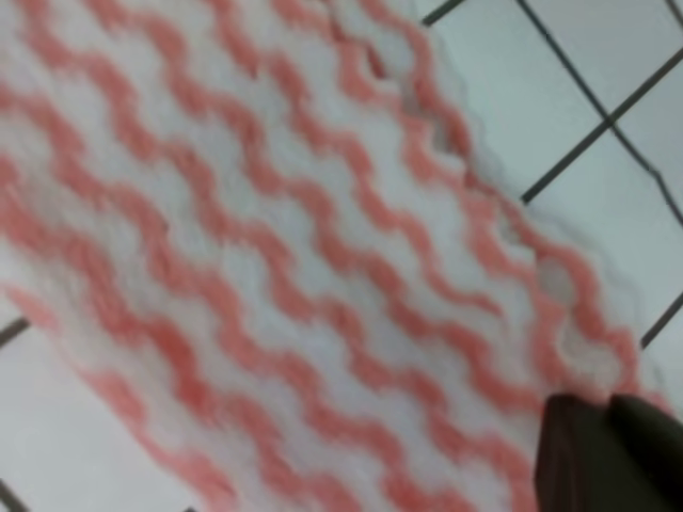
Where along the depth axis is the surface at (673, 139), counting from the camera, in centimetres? 20 centimetres
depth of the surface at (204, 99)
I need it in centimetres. 15 centimetres
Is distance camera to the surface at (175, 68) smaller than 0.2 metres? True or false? True
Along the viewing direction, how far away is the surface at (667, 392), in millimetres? 192 millimetres
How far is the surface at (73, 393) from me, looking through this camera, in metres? 0.14 metres
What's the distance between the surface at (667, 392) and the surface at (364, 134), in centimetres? 12 centimetres
